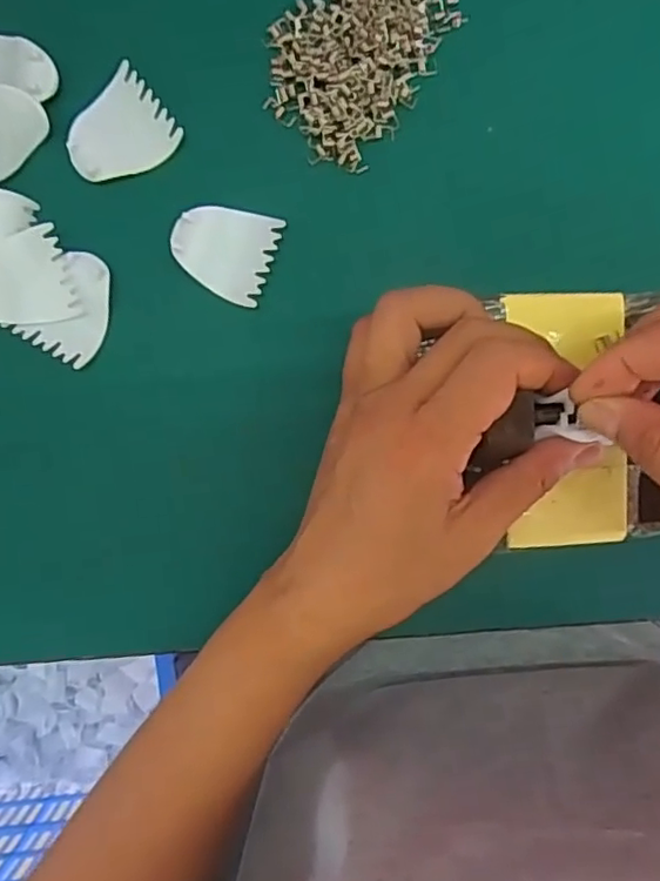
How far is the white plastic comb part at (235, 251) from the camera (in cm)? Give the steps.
Edges: (170, 233), (270, 267)
Real span: about 4.5 cm
Apparent span = sqrt((270 - 170)^2 + (267 - 233)^2) = 106 px
Focal length: about 680 px
Depth = focal length * real span / apparent span = 680 * 4.5 / 106 = 28.9 cm
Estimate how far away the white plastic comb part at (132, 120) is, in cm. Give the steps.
Edges: (74, 168), (159, 99)
Real span: about 4.8 cm
Apparent span = sqrt((159 - 74)^2 + (168 - 99)^2) = 109 px
Depth = focal length * real span / apparent span = 680 * 4.8 / 109 = 29.9 cm
